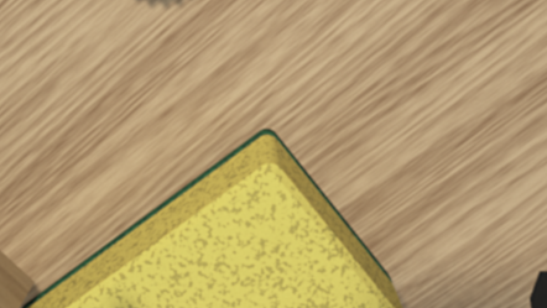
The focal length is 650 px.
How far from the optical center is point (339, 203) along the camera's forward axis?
22.3 cm

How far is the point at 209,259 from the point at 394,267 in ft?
0.249

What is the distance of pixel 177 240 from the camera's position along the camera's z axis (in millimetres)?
185

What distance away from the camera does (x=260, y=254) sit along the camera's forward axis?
188 mm

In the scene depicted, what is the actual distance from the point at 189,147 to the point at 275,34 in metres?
0.046

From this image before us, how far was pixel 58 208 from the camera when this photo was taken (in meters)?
0.219

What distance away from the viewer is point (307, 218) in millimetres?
184

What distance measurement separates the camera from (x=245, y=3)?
0.199m

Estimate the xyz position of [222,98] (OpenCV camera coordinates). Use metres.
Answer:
(-0.016, -0.018, 0.209)

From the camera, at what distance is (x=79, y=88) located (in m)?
0.206

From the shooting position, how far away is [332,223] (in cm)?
19.7

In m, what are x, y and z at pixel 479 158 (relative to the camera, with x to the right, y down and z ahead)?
(0.068, 0.002, 0.219)
